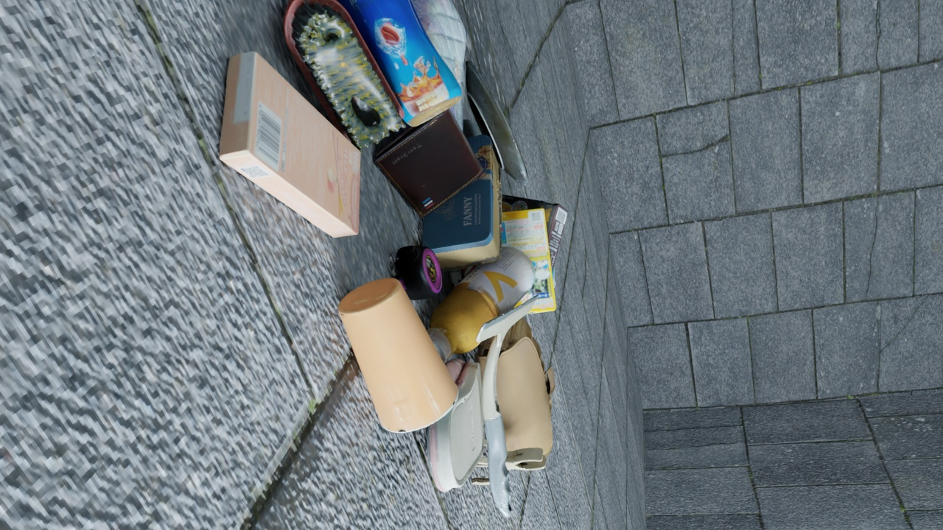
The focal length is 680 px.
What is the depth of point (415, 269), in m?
0.702
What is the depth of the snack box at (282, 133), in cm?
53.5
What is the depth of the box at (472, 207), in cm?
82.7
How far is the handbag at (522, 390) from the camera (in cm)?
92.4
